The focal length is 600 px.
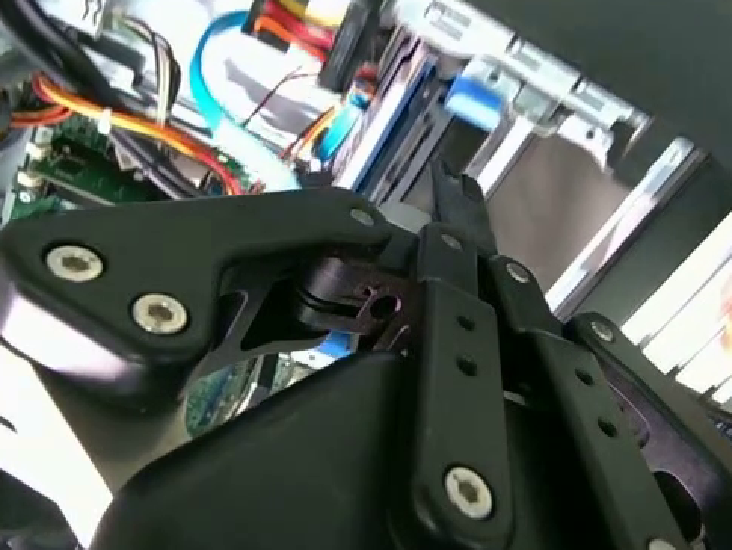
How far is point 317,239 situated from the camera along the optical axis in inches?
4.08

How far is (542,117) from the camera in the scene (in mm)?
177

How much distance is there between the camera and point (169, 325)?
0.237ft

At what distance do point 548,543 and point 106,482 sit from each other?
0.051 meters

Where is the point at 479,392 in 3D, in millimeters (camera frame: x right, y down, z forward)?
(15, 16, 80)

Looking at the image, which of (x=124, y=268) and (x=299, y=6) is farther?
(x=299, y=6)

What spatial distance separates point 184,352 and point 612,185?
20.0cm

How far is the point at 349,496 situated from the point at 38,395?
0.122ft

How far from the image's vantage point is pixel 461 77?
6.69 inches

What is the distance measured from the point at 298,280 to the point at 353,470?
4.5 cm

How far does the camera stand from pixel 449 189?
0.149m

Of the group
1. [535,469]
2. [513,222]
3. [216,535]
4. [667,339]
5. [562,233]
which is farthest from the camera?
[667,339]

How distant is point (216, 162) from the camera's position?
27.4cm

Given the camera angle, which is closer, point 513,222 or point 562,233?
point 562,233

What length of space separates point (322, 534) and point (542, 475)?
35 mm

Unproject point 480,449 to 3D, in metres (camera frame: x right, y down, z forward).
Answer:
(0.014, 0.021, 0.071)

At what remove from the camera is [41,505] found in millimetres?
370

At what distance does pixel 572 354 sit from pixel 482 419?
32 mm

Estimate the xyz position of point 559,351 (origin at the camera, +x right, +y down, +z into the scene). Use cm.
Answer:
(3.2, 1.3, 9.9)

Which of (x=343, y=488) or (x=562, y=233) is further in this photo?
(x=562, y=233)

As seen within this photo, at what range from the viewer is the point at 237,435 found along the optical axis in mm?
69

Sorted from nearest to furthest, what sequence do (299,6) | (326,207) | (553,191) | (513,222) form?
(326,207), (299,6), (553,191), (513,222)

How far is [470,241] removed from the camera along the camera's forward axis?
0.128m
